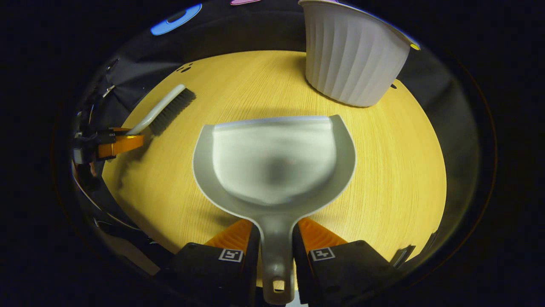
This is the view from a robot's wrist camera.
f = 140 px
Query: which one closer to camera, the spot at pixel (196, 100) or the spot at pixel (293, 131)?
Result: the spot at pixel (293, 131)
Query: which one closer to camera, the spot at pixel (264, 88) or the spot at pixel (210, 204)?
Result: the spot at pixel (210, 204)
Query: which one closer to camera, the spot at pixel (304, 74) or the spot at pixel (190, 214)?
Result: the spot at pixel (190, 214)
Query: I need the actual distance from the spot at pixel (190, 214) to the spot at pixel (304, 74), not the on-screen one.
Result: 15.6 inches
